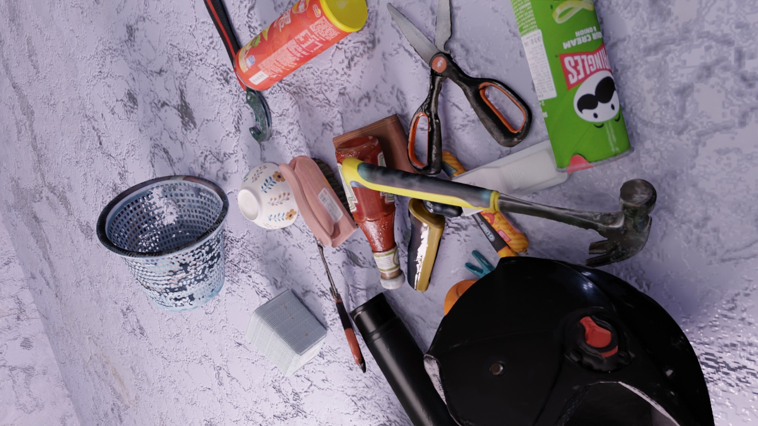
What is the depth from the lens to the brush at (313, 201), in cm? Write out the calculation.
Edge pixels: (290, 160), (343, 242)
True span parallel to the image plane ~ 14.3 cm
Span in the image = sqrt((343 - 290)**2 + (242 - 160)**2) = 98 px
Focal length ~ 540 px
Distance = focal length * true span / span in the image = 540 * 14.3 / 98 = 78.8 cm
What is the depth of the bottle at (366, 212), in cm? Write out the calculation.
Edge pixels: (354, 138), (392, 289)
True span parallel to the image plane ~ 20.3 cm
Span in the image = sqrt((392 - 354)**2 + (289 - 138)**2) = 156 px
Distance = focal length * true span / span in the image = 540 * 20.3 / 156 = 70.3 cm
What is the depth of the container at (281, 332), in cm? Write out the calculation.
Edge pixels: (260, 305), (310, 360)
True span parallel to the image plane ~ 13.1 cm
Span in the image = sqrt((310 - 260)**2 + (360 - 305)**2) = 74 px
Distance = focal length * true span / span in the image = 540 * 13.1 / 74 = 95.6 cm
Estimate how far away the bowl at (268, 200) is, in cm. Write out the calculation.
Edge pixels: (268, 162), (268, 229)
True span parallel to the image plane ~ 11.0 cm
Span in the image = 229 - 162 = 67 px
Distance = focal length * true span / span in the image = 540 * 11.0 / 67 = 88.7 cm
